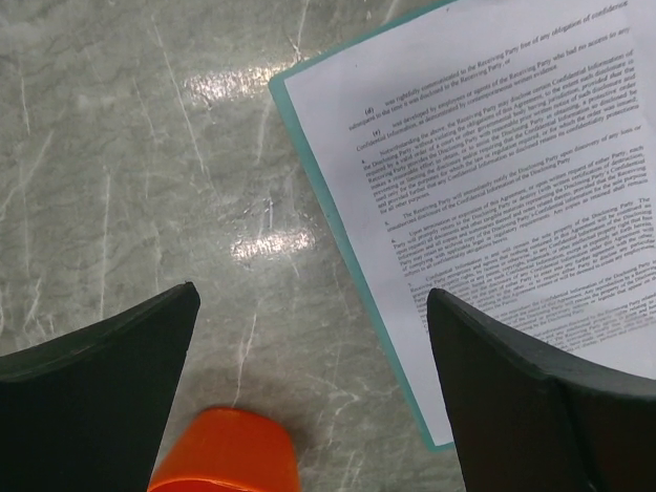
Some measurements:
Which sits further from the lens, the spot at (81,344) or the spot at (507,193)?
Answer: spot at (507,193)
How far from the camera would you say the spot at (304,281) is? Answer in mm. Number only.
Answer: 280
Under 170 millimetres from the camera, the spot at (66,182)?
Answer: No.
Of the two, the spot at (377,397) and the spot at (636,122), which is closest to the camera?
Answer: spot at (636,122)
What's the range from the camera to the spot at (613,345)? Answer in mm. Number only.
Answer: 298
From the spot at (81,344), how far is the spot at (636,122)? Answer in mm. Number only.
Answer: 300
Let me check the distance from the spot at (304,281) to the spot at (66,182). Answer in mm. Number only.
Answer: 164
